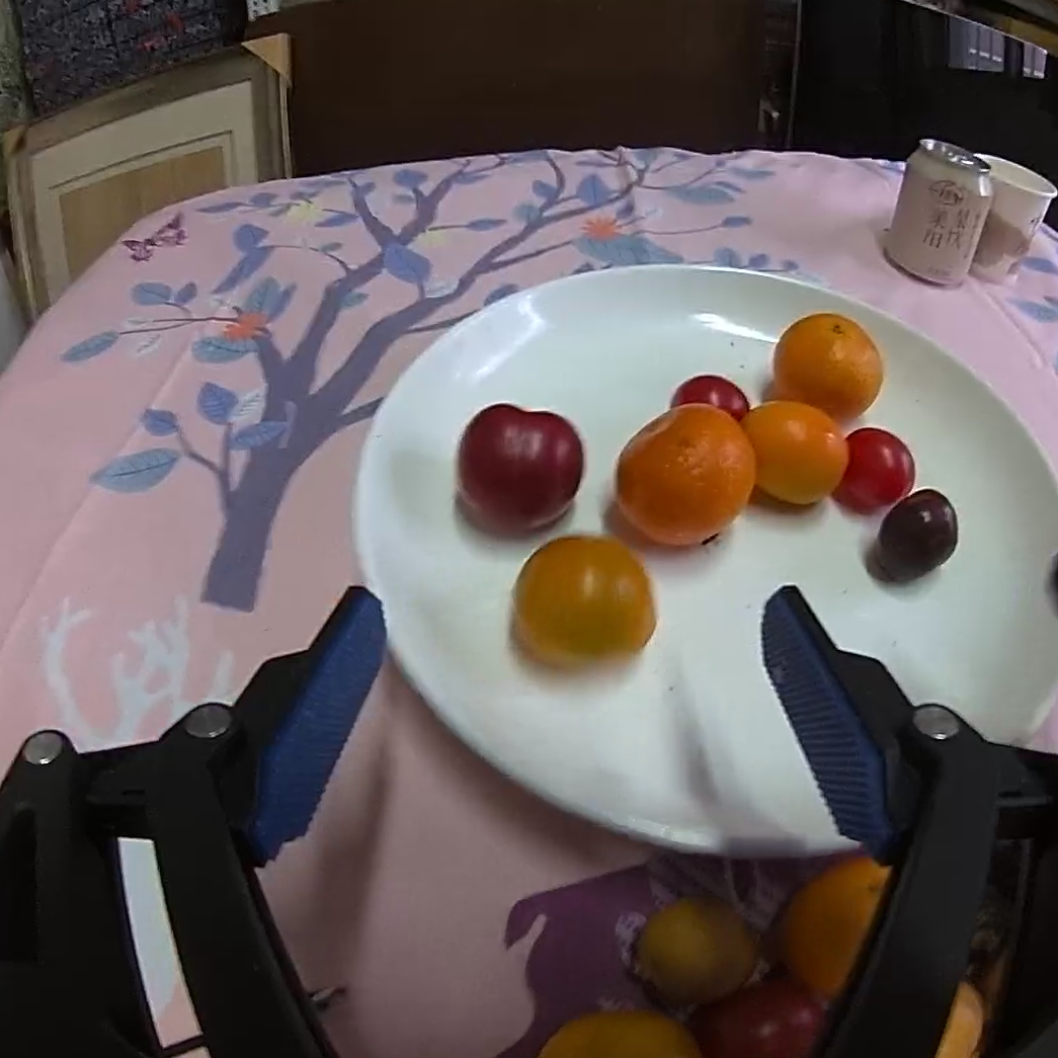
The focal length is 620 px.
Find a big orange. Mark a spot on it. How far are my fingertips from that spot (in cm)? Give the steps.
Where the fingertips would meet: at (568, 601), depth ≈ 13.1 cm
Big orange: at (802, 455), depth ≈ 19.8 cm
Forward = object depth - fingertip depth = 19.8 - 13.1 = 6.7 cm
Right of the fingertips ≈ 7.8 cm
Down from the fingertips ≈ -3.0 cm
Straight-line distance = sqrt(forward^2 + right^2 + down^2) = sqrt(6.7^2 + 7.8^2 + (-3.0)^2) = 10.7 cm
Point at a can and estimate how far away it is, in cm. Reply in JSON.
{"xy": [943, 204], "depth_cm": 33.0}
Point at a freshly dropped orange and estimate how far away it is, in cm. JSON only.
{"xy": [824, 359], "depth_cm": 22.8}
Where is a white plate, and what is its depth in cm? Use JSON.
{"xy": [672, 747], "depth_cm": 15.3}
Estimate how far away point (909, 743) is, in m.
0.068
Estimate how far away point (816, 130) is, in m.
0.915
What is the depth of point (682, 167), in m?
0.473
